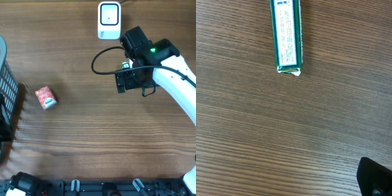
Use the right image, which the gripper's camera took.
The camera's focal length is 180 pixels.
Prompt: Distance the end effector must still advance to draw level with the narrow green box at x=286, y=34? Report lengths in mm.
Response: About 113 mm, forward only.

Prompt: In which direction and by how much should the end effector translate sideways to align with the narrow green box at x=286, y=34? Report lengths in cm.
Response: That's 1.3 cm to the right.

